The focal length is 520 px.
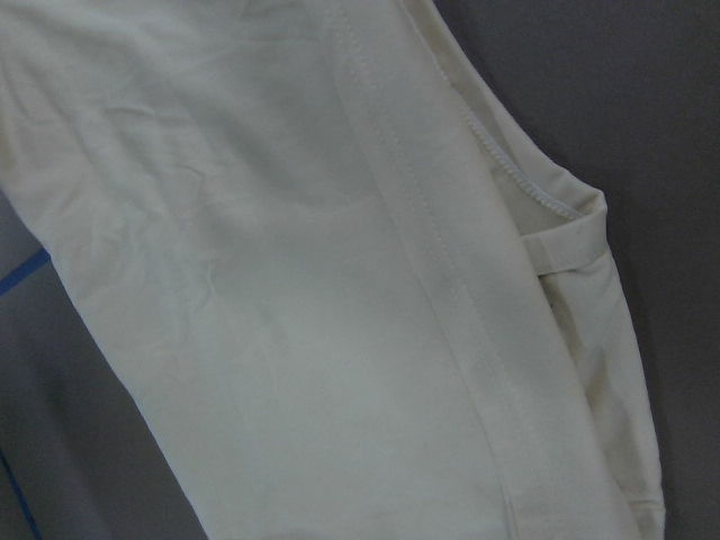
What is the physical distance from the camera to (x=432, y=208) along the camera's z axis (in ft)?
0.76

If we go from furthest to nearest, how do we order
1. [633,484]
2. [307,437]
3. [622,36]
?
[307,437] > [633,484] > [622,36]

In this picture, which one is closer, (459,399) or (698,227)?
(698,227)

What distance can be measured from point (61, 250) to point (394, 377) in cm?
21.9

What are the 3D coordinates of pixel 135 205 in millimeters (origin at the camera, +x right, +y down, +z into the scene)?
(-129, -36, 296)

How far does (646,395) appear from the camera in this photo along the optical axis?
21.0 cm

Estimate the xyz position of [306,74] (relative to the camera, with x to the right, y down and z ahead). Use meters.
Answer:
(-0.026, -0.092, 0.248)

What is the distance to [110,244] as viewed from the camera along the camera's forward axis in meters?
0.31

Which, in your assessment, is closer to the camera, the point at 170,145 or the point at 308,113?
the point at 308,113

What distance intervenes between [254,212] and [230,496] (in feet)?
0.56

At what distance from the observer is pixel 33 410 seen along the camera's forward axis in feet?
1.33

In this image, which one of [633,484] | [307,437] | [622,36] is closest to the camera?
[622,36]

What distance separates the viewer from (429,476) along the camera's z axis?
10.12 inches

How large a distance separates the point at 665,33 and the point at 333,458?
24.1cm

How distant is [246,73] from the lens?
0.858 feet

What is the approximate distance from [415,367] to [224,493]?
15.0 cm

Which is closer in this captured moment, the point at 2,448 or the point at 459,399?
the point at 459,399

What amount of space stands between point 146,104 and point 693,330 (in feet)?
0.94

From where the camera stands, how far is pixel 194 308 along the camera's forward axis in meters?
0.30

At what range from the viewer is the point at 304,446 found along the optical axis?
283mm

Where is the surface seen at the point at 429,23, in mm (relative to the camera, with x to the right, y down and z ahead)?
(29, -103, 219)

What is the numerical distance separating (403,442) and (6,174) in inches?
11.68

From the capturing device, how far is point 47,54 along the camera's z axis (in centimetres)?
30.8
